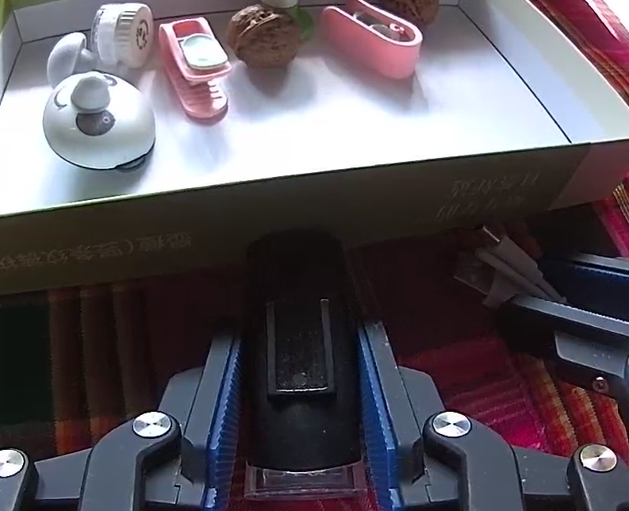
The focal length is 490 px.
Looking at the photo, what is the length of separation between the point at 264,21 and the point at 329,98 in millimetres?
40

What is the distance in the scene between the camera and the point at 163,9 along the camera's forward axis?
202 millimetres

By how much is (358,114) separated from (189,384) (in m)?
0.126

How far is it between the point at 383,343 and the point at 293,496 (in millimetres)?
40

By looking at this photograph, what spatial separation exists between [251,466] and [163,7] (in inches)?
7.84

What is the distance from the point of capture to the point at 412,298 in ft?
0.468

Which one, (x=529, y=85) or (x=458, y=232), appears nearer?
(x=458, y=232)

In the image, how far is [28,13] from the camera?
7.06 inches

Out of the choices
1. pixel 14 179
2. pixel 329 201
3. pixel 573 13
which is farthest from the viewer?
pixel 573 13

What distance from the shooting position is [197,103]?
172mm

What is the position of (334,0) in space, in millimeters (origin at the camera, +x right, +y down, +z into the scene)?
(11, -127, 222)

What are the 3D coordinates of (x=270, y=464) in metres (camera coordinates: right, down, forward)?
(-0.009, 0.045, 0.098)

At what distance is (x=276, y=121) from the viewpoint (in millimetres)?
175

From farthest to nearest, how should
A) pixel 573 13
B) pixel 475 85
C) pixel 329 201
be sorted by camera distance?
pixel 573 13, pixel 475 85, pixel 329 201

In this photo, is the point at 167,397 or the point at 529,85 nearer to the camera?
the point at 167,397

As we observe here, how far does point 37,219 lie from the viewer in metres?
0.101

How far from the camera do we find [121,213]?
0.353 feet

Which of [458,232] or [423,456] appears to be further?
[458,232]

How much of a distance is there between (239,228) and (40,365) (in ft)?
0.226

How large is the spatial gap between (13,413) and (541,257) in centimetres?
16.2

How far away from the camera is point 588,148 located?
135mm

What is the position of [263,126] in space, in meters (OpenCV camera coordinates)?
(-0.018, -0.047, 0.173)

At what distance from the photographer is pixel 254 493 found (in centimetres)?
9.9
